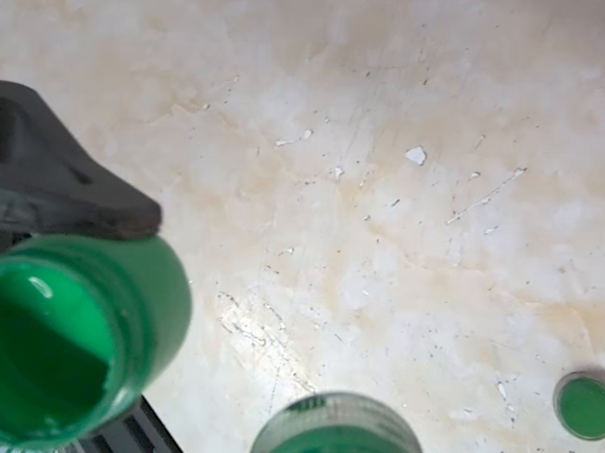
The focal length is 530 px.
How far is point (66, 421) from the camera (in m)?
0.083
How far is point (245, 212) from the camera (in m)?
0.395
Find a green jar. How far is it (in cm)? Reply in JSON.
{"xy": [7, 324], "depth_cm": 8.4}
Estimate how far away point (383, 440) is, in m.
0.086
